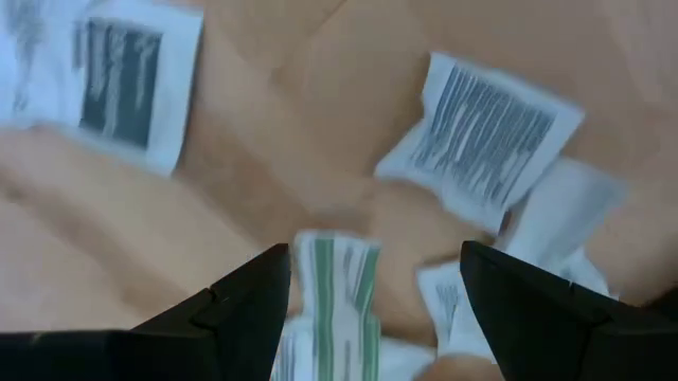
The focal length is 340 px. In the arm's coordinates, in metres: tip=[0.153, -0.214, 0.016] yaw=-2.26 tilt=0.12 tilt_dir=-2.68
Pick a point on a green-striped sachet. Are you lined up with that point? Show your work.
Green-striped sachet: pixel (337, 286)
Going straight down, the gripper lands at: (363, 225)
Offset right in the image: about -0.010 m
Offset up in the image: about -0.025 m
Image right, in the arm's axes = (cos(yaw), sin(yaw)) = (cos(-2.26), sin(-2.26)) = (-0.636, -0.772)
Image up, in the arm's axes = (-sin(yaw), cos(yaw)) = (0.772, -0.636)
Move = offset right * image right + offset up * image up = -0.010 * (-0.636, -0.772) + (-0.025) * (0.772, -0.636) = (-0.013, 0.024) m
Goal = tip + move = (0.153, -0.214) + (-0.013, 0.024) = (0.140, -0.190) m
Length of the move = sqrt((-0.013)^2 + 0.024^2) = 0.027 m
Lined up (within 0.02 m)? 0.027 >= 0.02, so no
